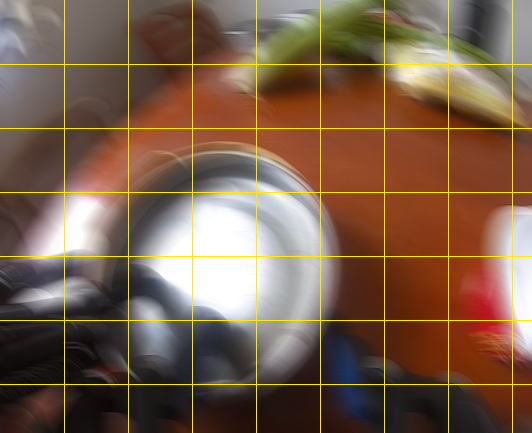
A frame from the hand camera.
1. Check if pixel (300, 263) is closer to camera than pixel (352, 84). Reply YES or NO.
YES.
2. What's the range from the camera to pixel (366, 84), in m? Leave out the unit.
0.315
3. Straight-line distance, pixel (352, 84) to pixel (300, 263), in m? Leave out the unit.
0.309
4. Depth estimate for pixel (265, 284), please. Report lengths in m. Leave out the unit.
0.126
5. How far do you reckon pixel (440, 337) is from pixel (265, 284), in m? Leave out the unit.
0.114
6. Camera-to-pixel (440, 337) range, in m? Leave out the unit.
0.116
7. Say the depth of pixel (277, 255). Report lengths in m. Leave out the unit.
0.132
